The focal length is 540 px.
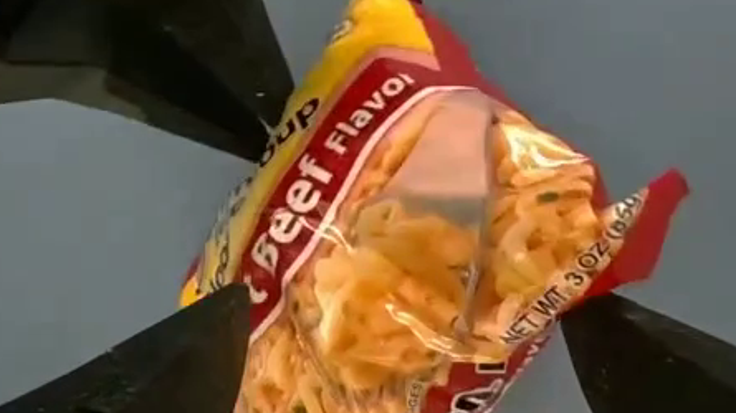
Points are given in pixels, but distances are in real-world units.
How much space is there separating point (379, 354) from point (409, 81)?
53 mm

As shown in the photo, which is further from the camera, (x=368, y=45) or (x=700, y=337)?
(x=368, y=45)

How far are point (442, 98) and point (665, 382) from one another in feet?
0.196

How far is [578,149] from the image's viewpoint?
142 millimetres

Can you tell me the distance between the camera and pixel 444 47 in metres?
0.114

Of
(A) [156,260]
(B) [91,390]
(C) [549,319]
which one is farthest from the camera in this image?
(A) [156,260]

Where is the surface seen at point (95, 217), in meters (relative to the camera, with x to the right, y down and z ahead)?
(-0.119, 0.005, 0.236)

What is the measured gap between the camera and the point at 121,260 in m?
0.227

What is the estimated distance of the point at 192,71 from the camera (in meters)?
0.137

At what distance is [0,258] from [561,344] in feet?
0.875

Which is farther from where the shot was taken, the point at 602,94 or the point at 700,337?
the point at 602,94

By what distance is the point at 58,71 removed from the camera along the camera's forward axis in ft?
0.385

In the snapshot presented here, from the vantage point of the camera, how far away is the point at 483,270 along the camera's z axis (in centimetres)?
8.9

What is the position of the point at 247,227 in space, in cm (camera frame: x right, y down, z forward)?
(-2.6, 0.4, 11.7)

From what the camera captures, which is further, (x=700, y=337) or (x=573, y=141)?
(x=573, y=141)

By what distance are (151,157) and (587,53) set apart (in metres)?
0.167

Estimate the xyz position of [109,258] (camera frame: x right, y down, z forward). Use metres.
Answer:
(-0.110, 0.022, 0.231)

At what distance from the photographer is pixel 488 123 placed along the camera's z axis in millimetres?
96

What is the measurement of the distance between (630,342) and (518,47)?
0.093 m

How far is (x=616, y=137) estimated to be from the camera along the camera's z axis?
13.8cm

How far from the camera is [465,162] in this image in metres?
0.095

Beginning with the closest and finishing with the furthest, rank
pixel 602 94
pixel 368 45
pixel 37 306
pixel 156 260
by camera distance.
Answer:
pixel 368 45 → pixel 602 94 → pixel 156 260 → pixel 37 306

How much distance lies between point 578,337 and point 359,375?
42mm
